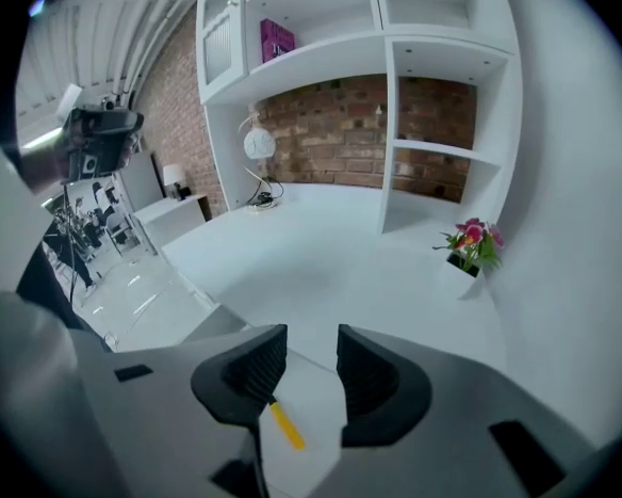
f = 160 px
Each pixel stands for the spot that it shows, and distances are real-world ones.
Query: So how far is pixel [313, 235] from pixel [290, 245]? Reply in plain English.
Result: Measured point to point, pixel [313, 235] and pixel [290, 245] are 8.3 cm apart.
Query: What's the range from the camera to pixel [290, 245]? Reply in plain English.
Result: The range from the camera to pixel [290, 245] is 45.5 cm.
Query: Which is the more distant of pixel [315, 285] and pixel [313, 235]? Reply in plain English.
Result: Of pixel [315, 285] and pixel [313, 235], the one with the larger depth is pixel [313, 235].
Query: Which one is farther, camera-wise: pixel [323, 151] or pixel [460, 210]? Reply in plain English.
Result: Between pixel [323, 151] and pixel [460, 210], the one lying at greater depth is pixel [323, 151].
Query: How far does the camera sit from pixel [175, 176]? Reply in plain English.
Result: Pixel [175, 176] lies at roughly 118.4 cm from the camera.
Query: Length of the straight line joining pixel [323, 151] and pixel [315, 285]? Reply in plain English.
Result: The Euclidean distance from pixel [323, 151] to pixel [315, 285] measures 65.1 cm.
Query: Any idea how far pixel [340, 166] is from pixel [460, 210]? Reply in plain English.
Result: The actual distance between pixel [340, 166] and pixel [460, 210] is close to 53.5 cm.
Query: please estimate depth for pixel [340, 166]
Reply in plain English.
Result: In this image, the depth of pixel [340, 166] is roughly 69.4 cm.
